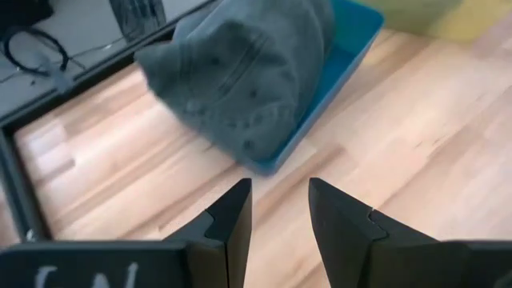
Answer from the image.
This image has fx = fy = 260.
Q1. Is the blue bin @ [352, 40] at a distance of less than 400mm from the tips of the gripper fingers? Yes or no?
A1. yes

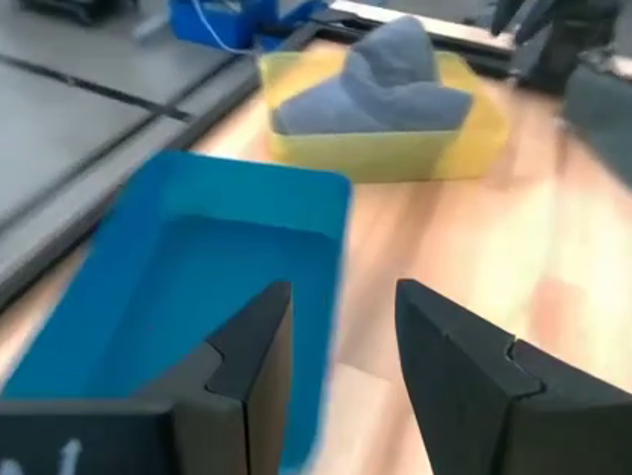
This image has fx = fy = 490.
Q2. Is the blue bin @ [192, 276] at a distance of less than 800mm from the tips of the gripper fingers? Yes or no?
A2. yes

